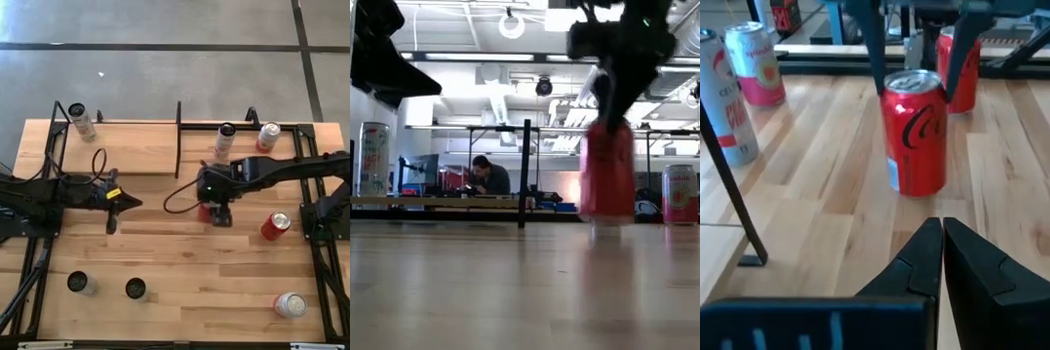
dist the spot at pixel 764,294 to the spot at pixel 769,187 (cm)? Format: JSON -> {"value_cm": 14.8}
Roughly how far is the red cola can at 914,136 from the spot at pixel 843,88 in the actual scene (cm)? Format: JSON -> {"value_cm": 35.6}
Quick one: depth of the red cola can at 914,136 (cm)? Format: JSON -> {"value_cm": 28.9}
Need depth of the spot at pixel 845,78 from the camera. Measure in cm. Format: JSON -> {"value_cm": 64.3}
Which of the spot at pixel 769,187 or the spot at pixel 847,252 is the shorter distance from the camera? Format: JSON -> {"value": "spot at pixel 847,252"}
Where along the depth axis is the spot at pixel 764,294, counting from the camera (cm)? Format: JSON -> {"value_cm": 28.5}
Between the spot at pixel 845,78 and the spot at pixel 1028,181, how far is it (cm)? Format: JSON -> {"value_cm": 42.2}
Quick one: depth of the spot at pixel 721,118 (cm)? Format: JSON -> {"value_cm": 39.2}
